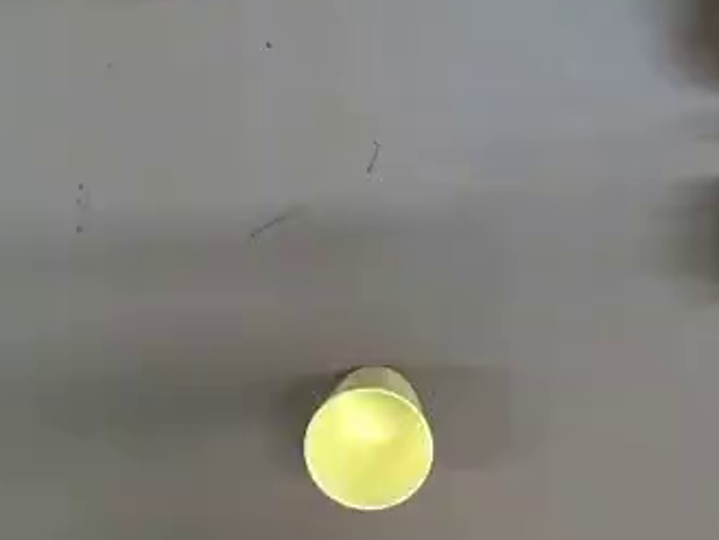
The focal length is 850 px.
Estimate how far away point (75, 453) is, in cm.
59.0
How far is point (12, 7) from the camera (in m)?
0.538
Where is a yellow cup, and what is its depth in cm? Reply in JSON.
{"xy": [370, 440], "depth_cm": 51.7}
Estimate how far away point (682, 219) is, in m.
0.561
